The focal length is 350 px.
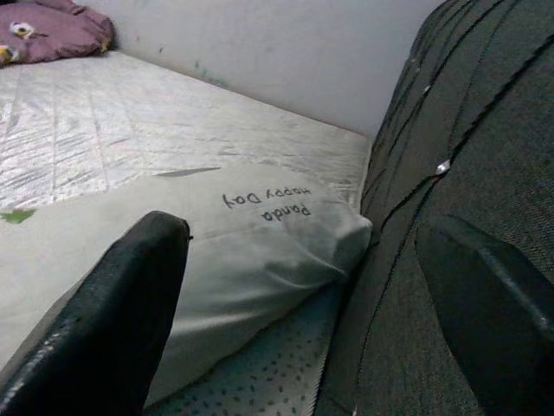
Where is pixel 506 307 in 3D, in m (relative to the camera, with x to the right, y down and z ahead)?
(0.044, 0.019, 0.067)

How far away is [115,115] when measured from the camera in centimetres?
102.4

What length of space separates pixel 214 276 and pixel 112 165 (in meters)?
0.538

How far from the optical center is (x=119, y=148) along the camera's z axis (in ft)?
2.854

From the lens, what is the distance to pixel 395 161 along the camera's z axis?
23.23 inches

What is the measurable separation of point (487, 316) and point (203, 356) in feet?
1.142

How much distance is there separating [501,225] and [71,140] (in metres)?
0.918

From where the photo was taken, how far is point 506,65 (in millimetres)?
272

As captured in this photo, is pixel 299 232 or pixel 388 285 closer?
pixel 388 285

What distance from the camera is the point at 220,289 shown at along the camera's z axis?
0.387 metres

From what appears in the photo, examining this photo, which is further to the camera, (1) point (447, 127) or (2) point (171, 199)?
(2) point (171, 199)

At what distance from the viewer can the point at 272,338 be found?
0.502m

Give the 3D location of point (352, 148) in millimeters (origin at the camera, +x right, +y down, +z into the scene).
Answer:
(270, -201, 1253)

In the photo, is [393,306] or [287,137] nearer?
[393,306]

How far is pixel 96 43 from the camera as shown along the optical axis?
143.4 centimetres

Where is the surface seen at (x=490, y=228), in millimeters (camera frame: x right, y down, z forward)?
(116, 12, 191)

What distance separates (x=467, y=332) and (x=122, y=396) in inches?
2.87

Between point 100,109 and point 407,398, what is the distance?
1.090 m

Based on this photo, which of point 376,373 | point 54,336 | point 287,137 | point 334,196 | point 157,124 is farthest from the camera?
point 287,137

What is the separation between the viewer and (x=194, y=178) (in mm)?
528

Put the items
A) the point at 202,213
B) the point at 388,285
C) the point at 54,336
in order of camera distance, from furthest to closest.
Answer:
1. the point at 202,213
2. the point at 388,285
3. the point at 54,336

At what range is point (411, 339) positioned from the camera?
0.233 metres

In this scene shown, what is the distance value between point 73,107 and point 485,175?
3.572 ft
